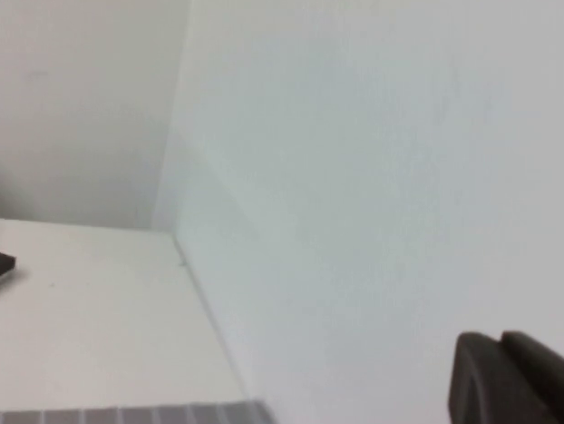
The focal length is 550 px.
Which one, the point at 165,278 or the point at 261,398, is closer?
the point at 261,398

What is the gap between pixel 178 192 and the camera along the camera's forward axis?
1.082 meters

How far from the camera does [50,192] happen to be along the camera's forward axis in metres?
1.117

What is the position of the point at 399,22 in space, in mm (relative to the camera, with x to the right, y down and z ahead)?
(100, -162, 477)

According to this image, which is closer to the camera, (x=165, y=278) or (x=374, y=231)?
(x=374, y=231)

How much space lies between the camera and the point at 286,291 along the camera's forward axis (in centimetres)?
64.4

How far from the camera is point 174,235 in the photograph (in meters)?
1.081

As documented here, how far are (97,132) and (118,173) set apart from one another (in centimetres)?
9.9

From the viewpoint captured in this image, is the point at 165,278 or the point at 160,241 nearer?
the point at 165,278

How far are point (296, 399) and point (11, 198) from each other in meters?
0.764

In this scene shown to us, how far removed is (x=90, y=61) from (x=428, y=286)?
0.854 m

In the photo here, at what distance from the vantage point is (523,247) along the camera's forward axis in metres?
0.353

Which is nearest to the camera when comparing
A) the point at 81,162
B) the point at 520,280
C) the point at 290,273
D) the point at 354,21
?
the point at 520,280

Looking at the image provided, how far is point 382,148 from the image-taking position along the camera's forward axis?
492 mm

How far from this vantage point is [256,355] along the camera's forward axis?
27.94 inches

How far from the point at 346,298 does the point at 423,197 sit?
0.461ft

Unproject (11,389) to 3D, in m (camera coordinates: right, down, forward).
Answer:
(-0.293, 0.192, 0.594)

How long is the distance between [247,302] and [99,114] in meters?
0.570

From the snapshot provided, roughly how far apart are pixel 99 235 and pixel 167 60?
0.372 meters

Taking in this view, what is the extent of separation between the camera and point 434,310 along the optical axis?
0.421 m

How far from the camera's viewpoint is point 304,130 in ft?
2.058

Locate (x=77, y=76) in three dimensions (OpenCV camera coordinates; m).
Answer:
(-0.387, -0.255, 1.052)

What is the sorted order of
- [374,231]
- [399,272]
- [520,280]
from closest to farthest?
1. [520,280]
2. [399,272]
3. [374,231]
